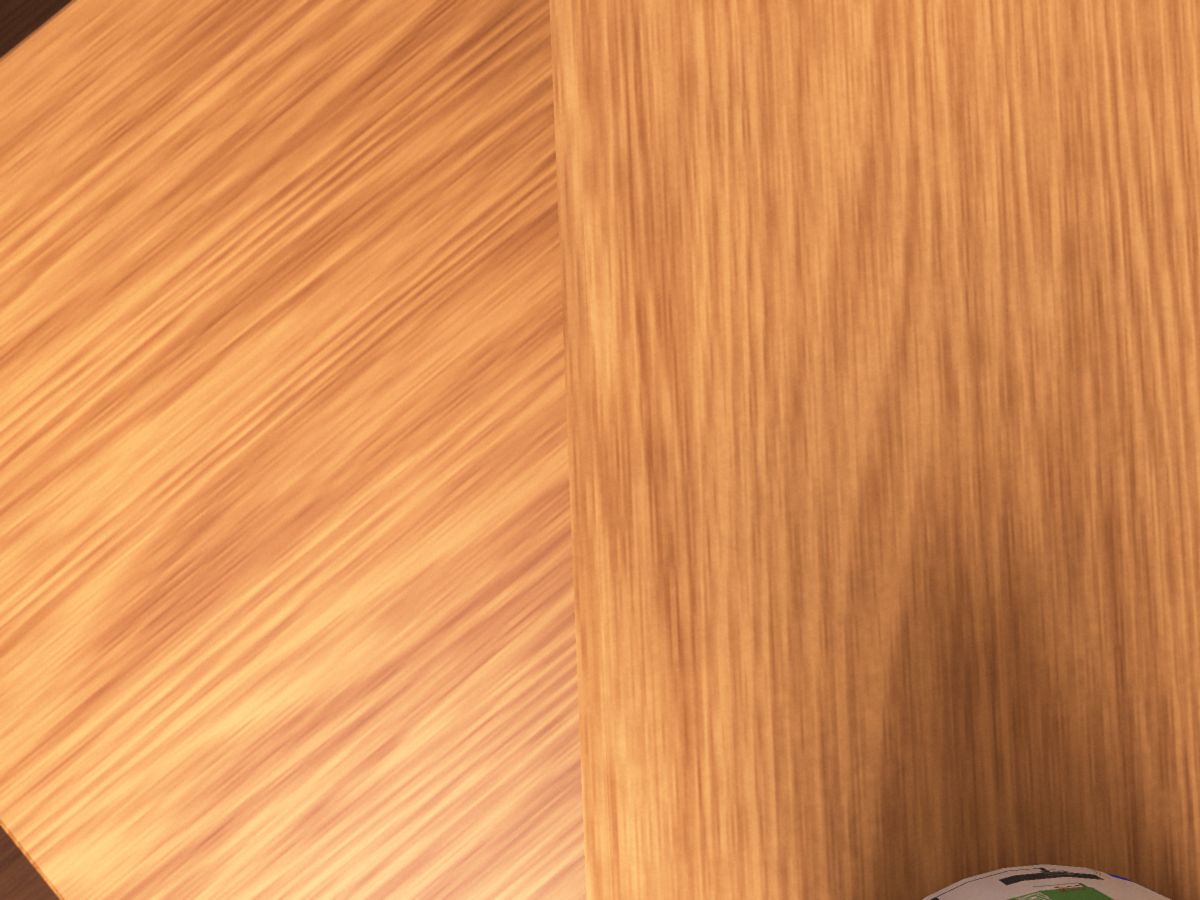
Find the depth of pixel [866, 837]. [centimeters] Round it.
Somewhere near 41 cm.
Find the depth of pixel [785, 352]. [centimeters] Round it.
Estimated at 41 cm.
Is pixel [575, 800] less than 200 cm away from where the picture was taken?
Yes
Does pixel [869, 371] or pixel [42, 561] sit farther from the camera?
Pixel [42, 561] is more distant.
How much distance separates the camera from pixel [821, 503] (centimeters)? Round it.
41 cm.
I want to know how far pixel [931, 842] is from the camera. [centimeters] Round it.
Pixel [931, 842] sits about 41 cm away.
